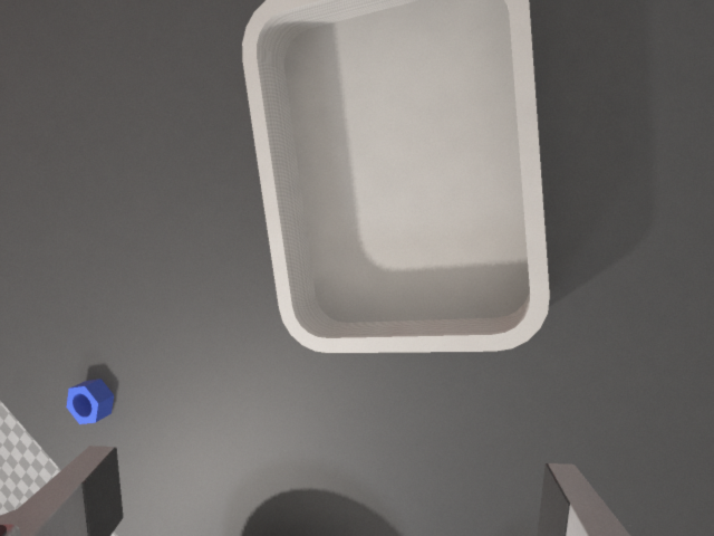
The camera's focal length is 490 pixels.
What's the straight distance from point <277, 249> over to the nut seen at <97, 398>?
A: 9.9 centimetres B: 64.4 centimetres C: 18.4 centimetres D: 34.5 centimetres
C: 18.4 centimetres
How far apart, point to point, are the tray seen at <399, 172> and point <212, 56>?
A: 21.8 centimetres B: 12.5 centimetres
B: 12.5 centimetres
Verify: the tray seen at <399, 172> has smaller depth from the camera than the nut seen at <97, 398>.
A: No B: Yes
B: Yes
Not the pixel distance, the real one: how far is point <382, 298> from point <595, 404>?
A: 4.1 centimetres B: 11.4 centimetres C: 6.8 centimetres D: 19.2 centimetres
B: 11.4 centimetres
With point <277, 249> as zero, what's the depth of point <59, 356>?
A: 10.7 centimetres B: 5.3 centimetres
A: 10.7 centimetres
How much distance separates the camera from point <311, 361>?
A: 28.2 centimetres B: 42.4 centimetres
A: 28.2 centimetres
